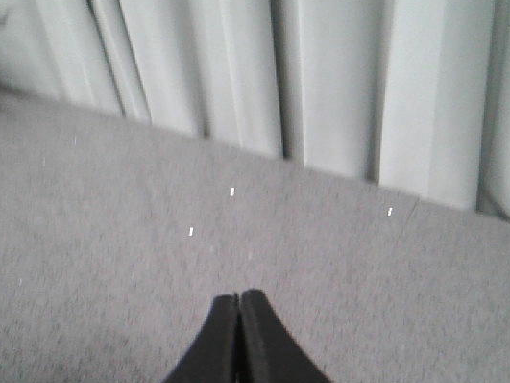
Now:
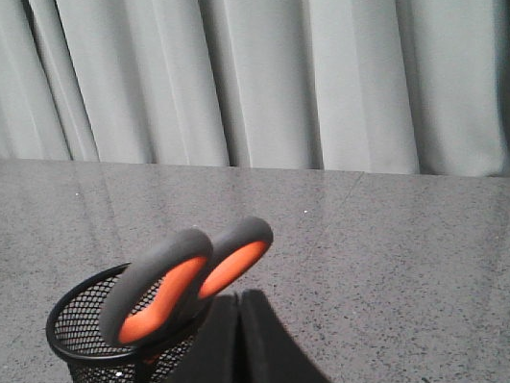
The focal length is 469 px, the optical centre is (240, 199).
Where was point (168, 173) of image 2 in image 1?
[220, 160]
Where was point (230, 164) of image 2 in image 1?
[284, 154]
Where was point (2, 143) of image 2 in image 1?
[52, 82]
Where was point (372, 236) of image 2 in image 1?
[418, 305]
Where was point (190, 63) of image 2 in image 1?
[253, 56]
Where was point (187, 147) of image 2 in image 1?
[241, 131]
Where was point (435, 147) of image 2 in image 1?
[499, 180]
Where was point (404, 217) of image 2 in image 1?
[453, 282]
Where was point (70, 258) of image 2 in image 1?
[135, 278]
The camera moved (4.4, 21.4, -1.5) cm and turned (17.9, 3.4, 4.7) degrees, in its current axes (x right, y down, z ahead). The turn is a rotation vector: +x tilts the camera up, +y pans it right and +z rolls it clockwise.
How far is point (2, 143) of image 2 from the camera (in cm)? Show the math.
Same point in image 1: (52, 82)
Lens distortion: small
Corrected for the turn = (52, 82) rotated by (-17.9, -3.4, -4.7) degrees = (21, 247)
Parallax in y = 247 - 143 = 104 px
Pixels from centre = 247 - 199 = 48 px
Depth = (focal length · move down - pixels from centre · move ahead) / parallax = (469 · 21.4 - 48 · (-1.5)) / 104 = (10036.6 - (-72)) / 104 = 10108.6 / 104 = 97.2 cm
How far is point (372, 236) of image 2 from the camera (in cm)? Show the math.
Same point in image 1: (418, 305)
Lens distortion: small
Corrected for the turn = (418, 305) rotated by (-17.9, -3.4, -4.7) degrees = (422, 455)
Parallax in y = 455 - 236 = 219 px
Pixels from centre = 455 - 199 = 256 px
Depth = (focal length · move down - pixels from centre · move ahead) / parallax = (469 · 21.4 - 256 · (-1.5)) / 219 = (10036.6 - (-384)) / 219 = 10420.6 / 219 = 47.6 cm
